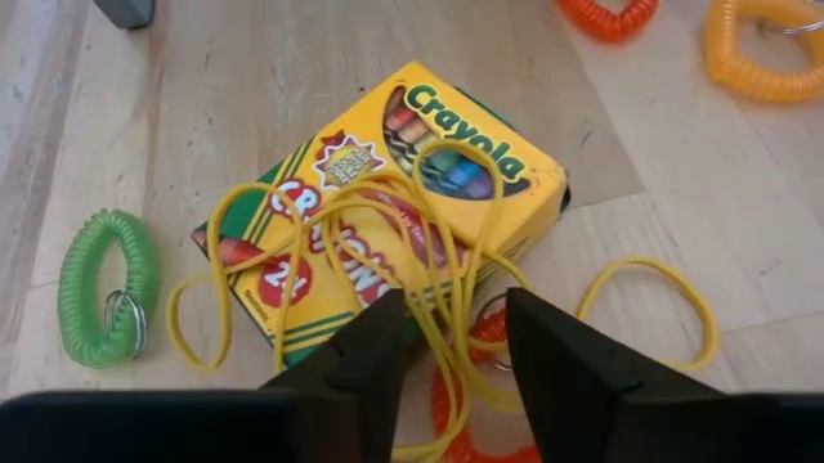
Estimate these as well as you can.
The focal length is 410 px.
**Estimate the position of the green coil with respect to the gripper's fingertips: three numbers x, y, z in centimetres, camera axes x right, y down, z forward.**
(-11.8, 1.9, 3.1)

